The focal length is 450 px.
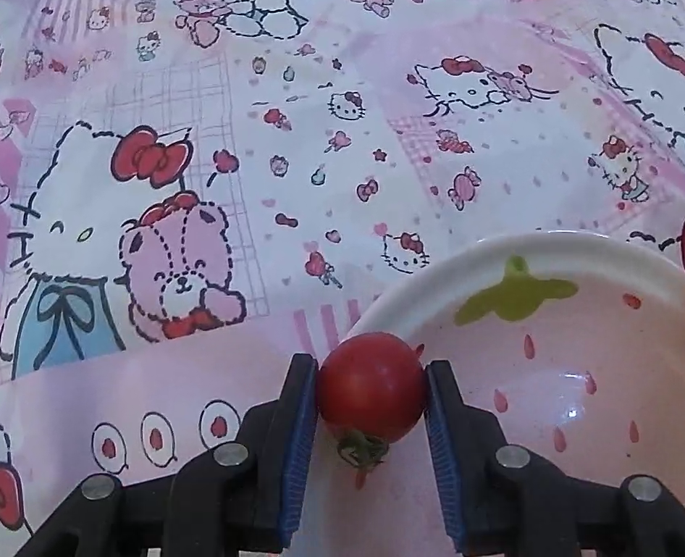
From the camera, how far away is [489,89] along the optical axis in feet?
0.677

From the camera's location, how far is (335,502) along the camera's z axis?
4.96 inches

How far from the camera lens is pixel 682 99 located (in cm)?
19.5

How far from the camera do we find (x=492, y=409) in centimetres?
15.1

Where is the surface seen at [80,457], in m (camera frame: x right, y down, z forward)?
(-0.093, 0.064, 0.129)

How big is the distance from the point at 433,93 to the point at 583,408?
0.161 metres

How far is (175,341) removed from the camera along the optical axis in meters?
0.143

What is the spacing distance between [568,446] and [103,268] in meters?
0.185

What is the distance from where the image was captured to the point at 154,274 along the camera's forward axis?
15.0 cm

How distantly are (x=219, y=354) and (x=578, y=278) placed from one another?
0.135m

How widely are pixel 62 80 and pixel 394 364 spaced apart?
0.248 metres

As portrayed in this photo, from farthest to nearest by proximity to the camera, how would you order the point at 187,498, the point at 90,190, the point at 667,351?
the point at 90,190 > the point at 667,351 > the point at 187,498

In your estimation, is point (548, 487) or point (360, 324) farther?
point (360, 324)

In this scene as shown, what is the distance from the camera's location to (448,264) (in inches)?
5.87

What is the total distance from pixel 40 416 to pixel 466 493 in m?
0.144

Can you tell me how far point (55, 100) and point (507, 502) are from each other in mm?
274

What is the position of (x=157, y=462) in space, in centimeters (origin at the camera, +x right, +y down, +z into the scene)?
(-6.3, 6.2, 13.2)

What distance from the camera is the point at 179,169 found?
0.180 metres

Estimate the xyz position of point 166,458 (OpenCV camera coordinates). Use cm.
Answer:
(-5.9, 6.0, 13.3)

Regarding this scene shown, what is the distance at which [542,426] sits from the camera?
0.484 feet

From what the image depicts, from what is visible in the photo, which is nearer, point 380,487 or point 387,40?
point 380,487

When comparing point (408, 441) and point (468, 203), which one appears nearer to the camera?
point (408, 441)

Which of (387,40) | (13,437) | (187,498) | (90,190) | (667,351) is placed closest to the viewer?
(187,498)
